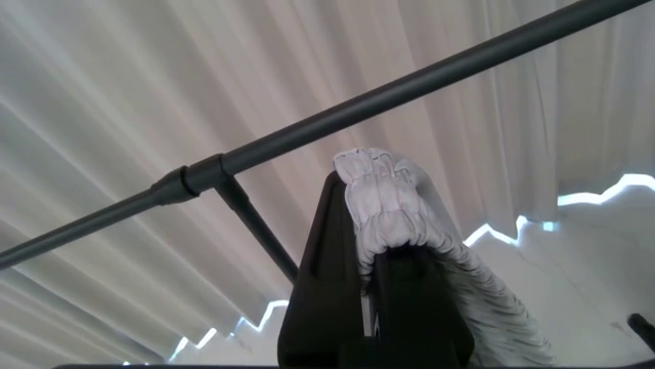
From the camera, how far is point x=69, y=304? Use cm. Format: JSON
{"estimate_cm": 137.2}
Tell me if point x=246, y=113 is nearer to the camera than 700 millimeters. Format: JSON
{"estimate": false}
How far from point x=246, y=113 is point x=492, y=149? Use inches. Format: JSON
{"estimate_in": 33.9}
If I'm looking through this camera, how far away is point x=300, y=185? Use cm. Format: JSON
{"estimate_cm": 122.8}
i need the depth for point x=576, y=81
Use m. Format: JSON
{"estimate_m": 1.062}
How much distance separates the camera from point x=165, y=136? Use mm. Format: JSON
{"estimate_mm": 1015}
